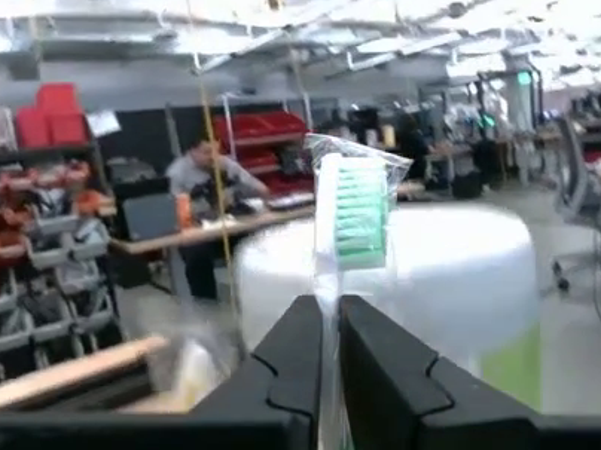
1. If I'm looking through this camera, how far away is point <566, 82>?
16.2 feet.
2. Which is closest to the camera between point <320, 17> and point <195, 225>?
Point <195, 225>.
3. How far off is point <371, 43> from whoever took this picture?
17.6 feet.
4. Point <567, 342> — depth?
7.7 feet.
5. How far off is point <6, 181> from whoever took this picture?
6.0 feet.
6. Work out how far point <566, 82> is from point <195, 225>.
14.3 feet.
